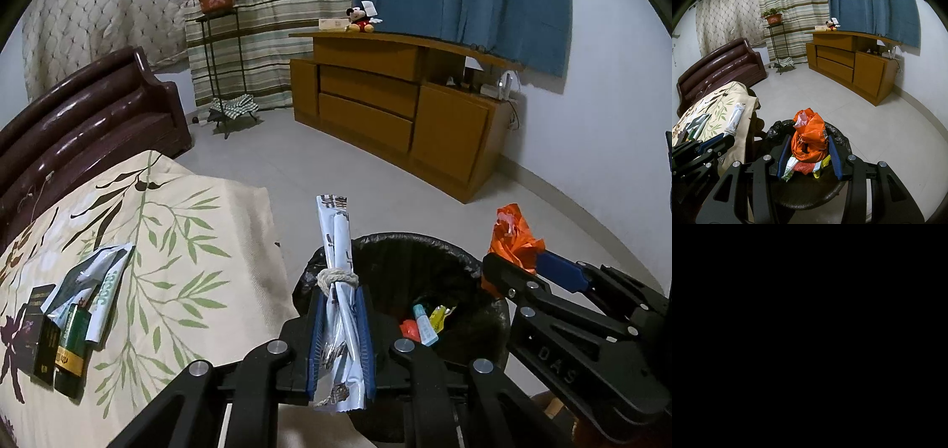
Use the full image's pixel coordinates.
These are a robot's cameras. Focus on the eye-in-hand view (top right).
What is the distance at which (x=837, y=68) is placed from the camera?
118.9 cm

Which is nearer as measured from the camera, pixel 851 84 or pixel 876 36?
pixel 876 36

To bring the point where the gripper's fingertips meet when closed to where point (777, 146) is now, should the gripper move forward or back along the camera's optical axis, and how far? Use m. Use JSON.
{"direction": "back", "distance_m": 0.036}

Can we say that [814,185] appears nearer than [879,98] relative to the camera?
Yes

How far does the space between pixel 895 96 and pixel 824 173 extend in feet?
4.458

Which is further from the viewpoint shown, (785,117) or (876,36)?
(785,117)

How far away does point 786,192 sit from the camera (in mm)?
193

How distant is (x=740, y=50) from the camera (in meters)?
1.562

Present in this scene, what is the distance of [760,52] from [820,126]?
250.9 cm

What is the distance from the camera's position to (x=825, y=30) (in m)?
1.107

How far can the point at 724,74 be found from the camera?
56.28 inches

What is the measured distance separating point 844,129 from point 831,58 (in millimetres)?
887

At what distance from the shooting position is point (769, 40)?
1734mm

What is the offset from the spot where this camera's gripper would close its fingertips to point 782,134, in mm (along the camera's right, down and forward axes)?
(-83, 32, 172)

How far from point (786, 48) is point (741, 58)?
0.946 meters

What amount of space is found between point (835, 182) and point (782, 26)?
85.95 inches

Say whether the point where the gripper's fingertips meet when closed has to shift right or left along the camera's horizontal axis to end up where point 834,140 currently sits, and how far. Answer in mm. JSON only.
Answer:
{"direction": "right", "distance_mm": 24}

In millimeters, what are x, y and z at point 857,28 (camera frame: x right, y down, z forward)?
(659, -1168, 1035)

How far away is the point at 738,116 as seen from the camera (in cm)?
13.6

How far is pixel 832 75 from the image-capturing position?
1386mm

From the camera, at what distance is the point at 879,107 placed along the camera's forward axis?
94.5 cm

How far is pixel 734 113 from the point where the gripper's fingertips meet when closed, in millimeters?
123

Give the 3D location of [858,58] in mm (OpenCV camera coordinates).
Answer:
(462, -508, 857)

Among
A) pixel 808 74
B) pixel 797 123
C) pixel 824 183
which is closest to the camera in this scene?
pixel 797 123

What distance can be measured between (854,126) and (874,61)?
595 mm

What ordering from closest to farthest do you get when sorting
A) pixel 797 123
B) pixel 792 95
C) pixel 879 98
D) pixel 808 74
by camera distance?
pixel 797 123, pixel 879 98, pixel 792 95, pixel 808 74

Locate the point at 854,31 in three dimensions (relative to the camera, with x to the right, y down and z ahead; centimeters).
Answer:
(61.8, -111.8, 109.6)
